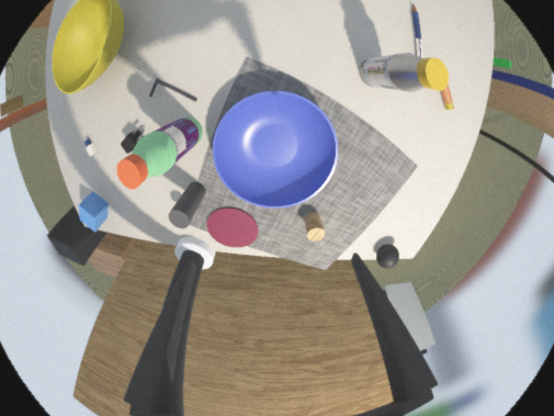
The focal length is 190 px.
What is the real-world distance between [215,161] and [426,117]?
339 mm

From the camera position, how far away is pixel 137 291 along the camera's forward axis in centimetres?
51.0

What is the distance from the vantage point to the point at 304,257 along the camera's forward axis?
1.340 feet

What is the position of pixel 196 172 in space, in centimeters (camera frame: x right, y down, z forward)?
(-13.1, -5.7, 29.0)

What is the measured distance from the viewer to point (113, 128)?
9.06 inches

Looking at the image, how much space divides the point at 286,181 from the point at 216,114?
0.470 feet

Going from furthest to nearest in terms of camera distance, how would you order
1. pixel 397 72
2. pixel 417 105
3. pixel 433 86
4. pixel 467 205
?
pixel 467 205
pixel 417 105
pixel 397 72
pixel 433 86

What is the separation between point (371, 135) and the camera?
0.25 m

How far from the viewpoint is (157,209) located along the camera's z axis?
33.3 cm

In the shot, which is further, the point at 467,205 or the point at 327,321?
the point at 467,205

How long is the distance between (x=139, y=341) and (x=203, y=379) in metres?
0.23

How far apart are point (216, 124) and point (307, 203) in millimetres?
194

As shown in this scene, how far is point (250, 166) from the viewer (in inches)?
10.88

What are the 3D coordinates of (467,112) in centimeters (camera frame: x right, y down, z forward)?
(36.7, -18.4, 20.1)

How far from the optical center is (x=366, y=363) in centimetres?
40.5

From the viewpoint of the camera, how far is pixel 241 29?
0.546 ft

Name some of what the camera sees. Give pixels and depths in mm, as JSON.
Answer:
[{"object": "cylinder", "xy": [187, 205], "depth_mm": 248}, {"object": "bottle", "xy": [404, 72], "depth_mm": 117}, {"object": "bowl", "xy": [274, 149], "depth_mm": 265}, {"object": "hex key", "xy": [172, 88], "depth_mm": 204}, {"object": "coaster", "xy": [233, 227], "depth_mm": 351}]

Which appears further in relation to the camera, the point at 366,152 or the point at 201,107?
the point at 366,152
